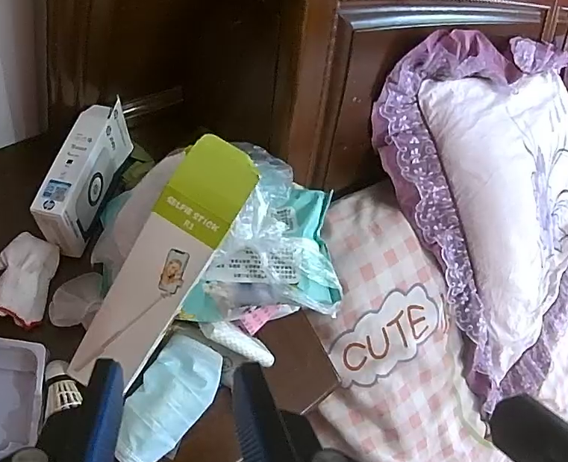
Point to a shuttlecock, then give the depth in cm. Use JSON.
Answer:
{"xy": [63, 392], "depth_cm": 30.7}

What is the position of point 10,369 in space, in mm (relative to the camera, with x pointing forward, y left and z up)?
(312, 221, -116)

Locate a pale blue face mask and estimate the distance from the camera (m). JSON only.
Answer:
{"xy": [171, 404], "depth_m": 0.352}

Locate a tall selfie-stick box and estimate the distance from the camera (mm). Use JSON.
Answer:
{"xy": [163, 254], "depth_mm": 294}

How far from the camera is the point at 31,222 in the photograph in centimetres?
39.1

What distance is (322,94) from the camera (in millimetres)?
408

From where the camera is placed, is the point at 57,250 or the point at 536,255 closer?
the point at 57,250

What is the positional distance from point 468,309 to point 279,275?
293 mm

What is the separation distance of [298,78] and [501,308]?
39.4cm

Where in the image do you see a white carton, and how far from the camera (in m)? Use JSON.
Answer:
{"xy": [81, 187], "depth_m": 0.370}

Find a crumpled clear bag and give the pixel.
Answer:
(268,225)

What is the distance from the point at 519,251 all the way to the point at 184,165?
1.528 ft

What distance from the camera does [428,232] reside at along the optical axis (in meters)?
0.48

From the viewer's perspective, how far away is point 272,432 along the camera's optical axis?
0.09 meters

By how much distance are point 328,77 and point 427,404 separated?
1.264 ft

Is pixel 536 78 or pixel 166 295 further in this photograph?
pixel 536 78

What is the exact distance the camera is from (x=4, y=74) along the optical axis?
1.092 ft

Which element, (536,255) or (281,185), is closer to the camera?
(281,185)

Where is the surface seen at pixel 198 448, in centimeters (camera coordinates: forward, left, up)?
(36.4, 6.8, -19.3)

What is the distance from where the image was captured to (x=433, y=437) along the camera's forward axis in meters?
0.50

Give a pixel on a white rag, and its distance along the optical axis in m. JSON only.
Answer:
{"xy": [25, 277], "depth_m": 0.333}

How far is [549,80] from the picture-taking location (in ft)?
2.11

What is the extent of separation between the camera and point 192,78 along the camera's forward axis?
0.46 meters
